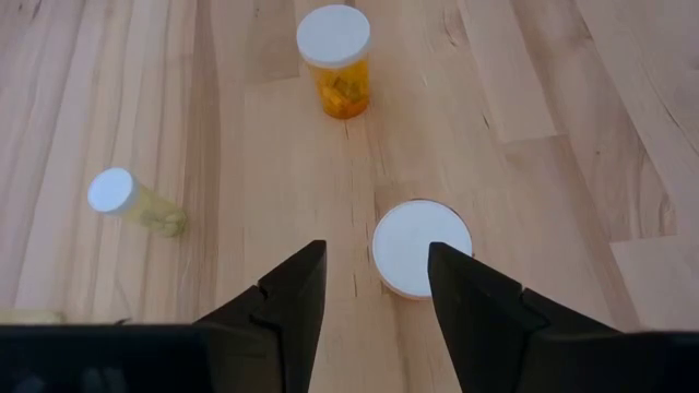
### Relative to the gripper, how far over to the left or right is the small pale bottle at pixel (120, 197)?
14 cm left

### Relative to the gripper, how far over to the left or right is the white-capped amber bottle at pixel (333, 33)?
2 cm left

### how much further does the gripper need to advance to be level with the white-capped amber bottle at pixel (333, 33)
14 cm

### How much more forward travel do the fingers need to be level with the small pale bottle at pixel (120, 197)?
8 cm

